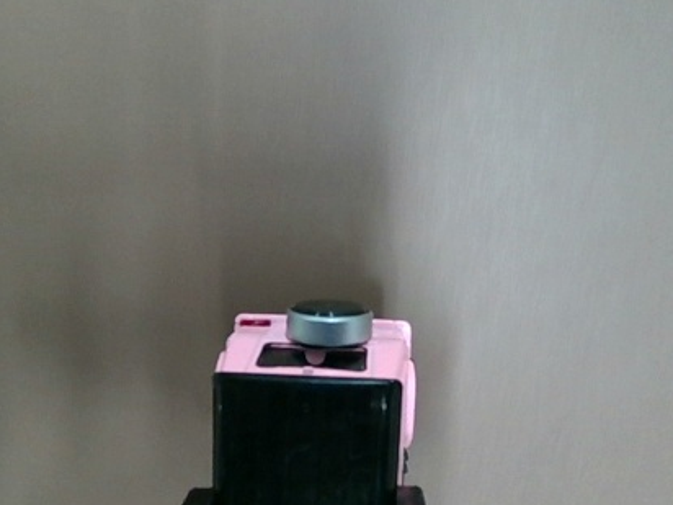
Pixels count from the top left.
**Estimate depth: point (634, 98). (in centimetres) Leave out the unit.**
19.3

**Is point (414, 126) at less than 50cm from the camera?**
Yep.

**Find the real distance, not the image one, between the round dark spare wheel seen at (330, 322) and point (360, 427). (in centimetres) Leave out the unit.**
2.4

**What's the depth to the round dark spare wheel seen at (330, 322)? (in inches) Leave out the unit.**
5.6

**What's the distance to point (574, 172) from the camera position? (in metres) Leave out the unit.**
0.196

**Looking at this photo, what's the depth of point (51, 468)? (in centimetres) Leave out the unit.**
21.3

